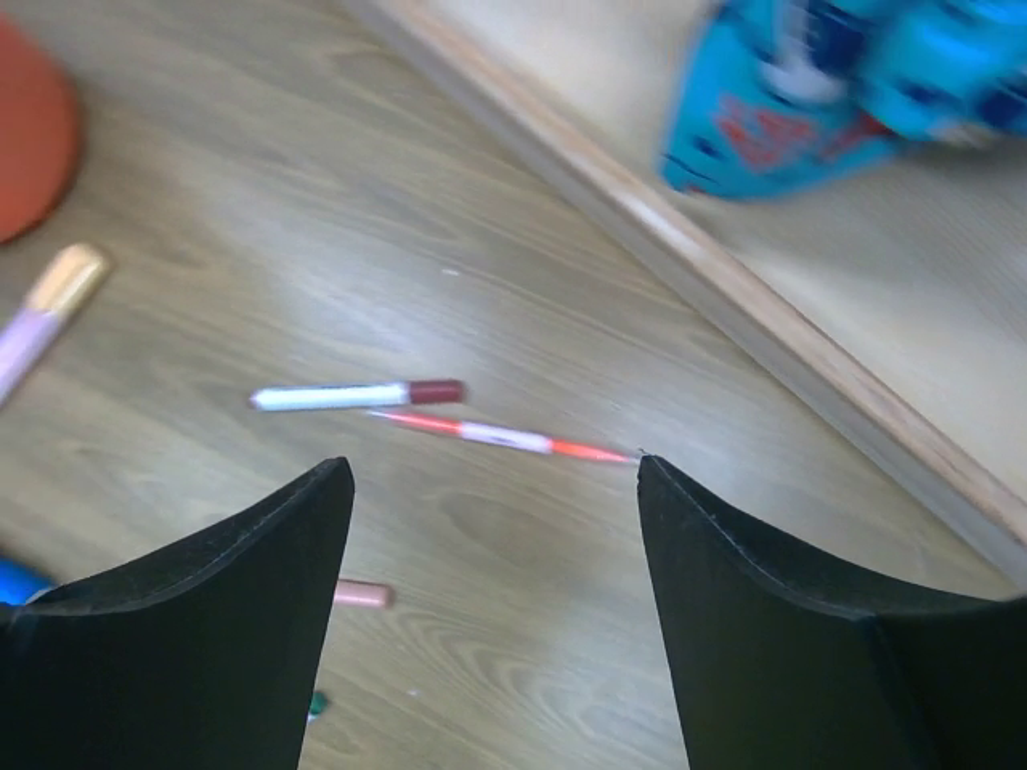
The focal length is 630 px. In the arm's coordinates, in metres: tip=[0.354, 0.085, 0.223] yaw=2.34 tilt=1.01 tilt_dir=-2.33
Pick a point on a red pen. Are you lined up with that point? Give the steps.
Red pen: at (472, 432)
Spot straight below the gripper: (534, 472)
Error right in the picture ≈ -0.034 m
Error up in the picture ≈ 0.023 m
Picture right, in the arm's axes = (cos(yaw), sin(yaw)) = (cos(2.34), sin(2.34)) = (-0.696, 0.718)
Picture up, in the arm's axes = (-sin(yaw), cos(yaw)) = (-0.718, -0.696)
Move = error right * picture right + error up * picture up = -0.034 * (-0.696, 0.718) + 0.023 * (-0.718, -0.696) = (0.007, -0.040) m
Target = tip + move = (0.354, 0.085) + (0.007, -0.040) = (0.361, 0.045) m
Distance to move = sqrt(0.007^2 + (-0.040)^2) = 0.041 m
Lined up (within 0.02 m)? 0.041 >= 0.02, so no
